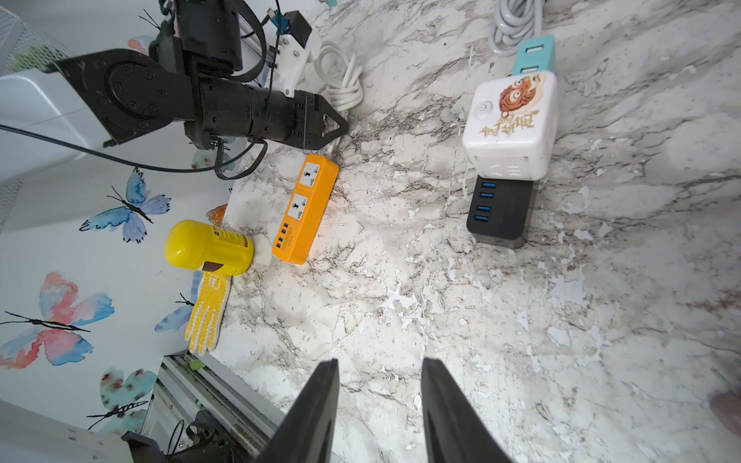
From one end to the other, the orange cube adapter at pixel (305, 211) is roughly 151 mm.
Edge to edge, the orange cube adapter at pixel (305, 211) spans 53 mm.
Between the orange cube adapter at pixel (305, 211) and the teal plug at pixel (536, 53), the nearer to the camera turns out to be the teal plug.
